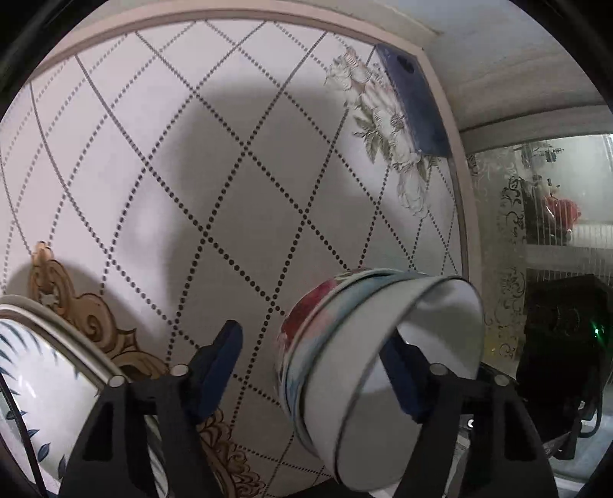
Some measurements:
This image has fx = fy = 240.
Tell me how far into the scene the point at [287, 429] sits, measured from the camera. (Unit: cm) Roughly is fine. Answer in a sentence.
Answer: Relative to the camera, the point at [287, 429] sits at a depth of 15 cm.
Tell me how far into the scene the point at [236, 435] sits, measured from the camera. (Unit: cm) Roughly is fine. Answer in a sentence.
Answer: Relative to the camera, the point at [236, 435] sits at a depth of 14 cm.
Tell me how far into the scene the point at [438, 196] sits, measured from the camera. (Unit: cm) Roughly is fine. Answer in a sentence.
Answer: Relative to the camera, the point at [438, 196] sits at a depth of 22 cm.
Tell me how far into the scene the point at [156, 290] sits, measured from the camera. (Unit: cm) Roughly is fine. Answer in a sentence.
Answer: Relative to the camera, the point at [156, 290] sits at a depth of 11 cm.
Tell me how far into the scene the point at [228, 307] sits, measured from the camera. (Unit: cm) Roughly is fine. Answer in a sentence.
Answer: Relative to the camera, the point at [228, 307] sits at a depth of 13 cm.
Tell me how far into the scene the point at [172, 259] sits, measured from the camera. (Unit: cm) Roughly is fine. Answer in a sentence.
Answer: Relative to the camera, the point at [172, 259] sits at a depth of 12 cm.
